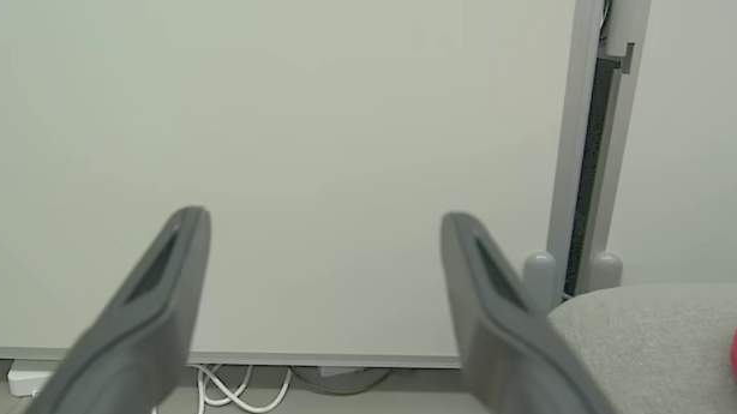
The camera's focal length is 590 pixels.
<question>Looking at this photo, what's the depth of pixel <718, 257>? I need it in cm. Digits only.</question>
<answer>76.5</answer>
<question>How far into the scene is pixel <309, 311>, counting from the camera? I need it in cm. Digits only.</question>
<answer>80.4</answer>
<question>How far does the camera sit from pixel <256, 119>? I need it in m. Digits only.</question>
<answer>0.698</answer>
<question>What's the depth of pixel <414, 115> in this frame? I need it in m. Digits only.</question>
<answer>0.695</answer>
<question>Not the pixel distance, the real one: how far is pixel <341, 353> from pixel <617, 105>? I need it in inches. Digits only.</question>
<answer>18.9</answer>
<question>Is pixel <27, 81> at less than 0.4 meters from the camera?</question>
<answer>nope</answer>
